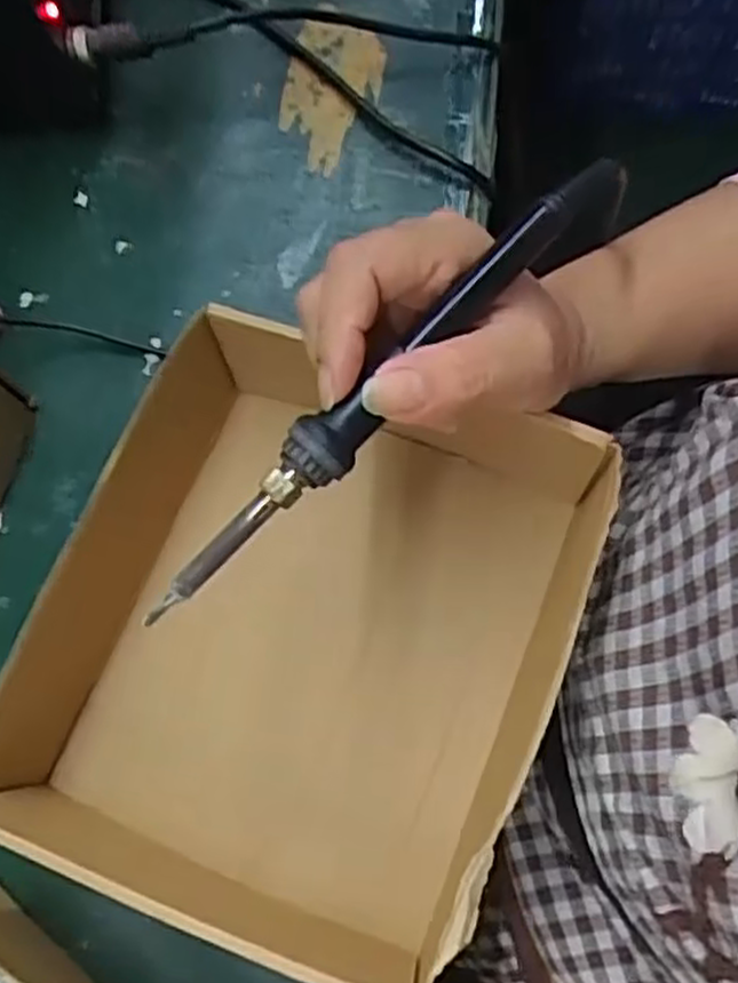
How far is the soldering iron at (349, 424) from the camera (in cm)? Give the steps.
Edges: (146, 614), (625, 179)
True size across the view ≈ 21.0 cm
Apparent size = √((625 - 146)² + (614 - 179)²) = 647 px
Focal length ≈ 870 px
Distance from the camera = focal length · true size / apparent size = 870 · 21.0 / 647 = 28.2 cm
